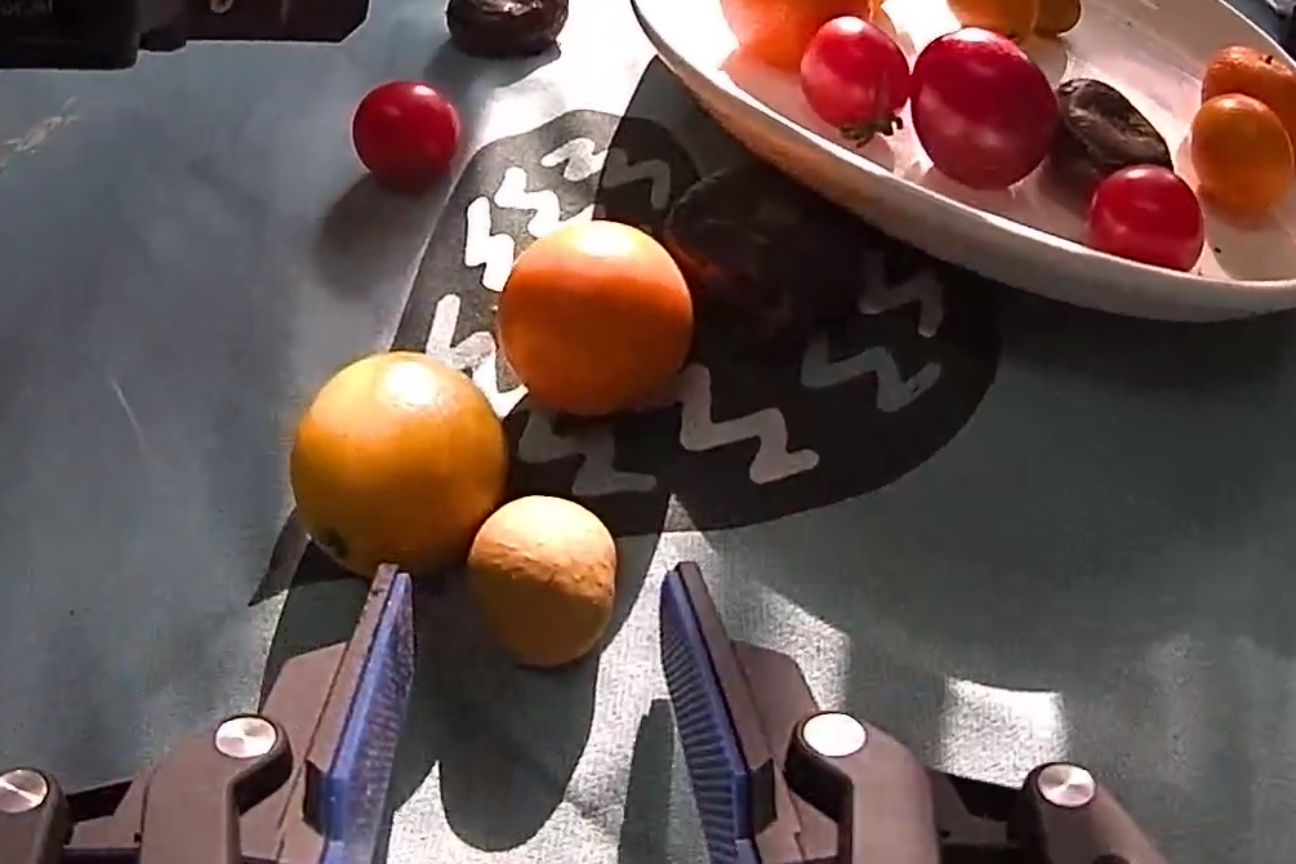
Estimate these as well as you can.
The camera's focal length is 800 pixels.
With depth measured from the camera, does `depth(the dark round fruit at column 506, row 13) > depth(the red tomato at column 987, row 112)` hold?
yes
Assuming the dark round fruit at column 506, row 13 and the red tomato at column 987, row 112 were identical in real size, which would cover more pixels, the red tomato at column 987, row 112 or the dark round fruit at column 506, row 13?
the red tomato
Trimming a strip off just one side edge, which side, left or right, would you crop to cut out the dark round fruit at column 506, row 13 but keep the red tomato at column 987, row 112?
left
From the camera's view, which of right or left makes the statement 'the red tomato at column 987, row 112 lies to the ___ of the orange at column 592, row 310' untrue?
left
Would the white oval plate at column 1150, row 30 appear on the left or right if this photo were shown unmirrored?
right
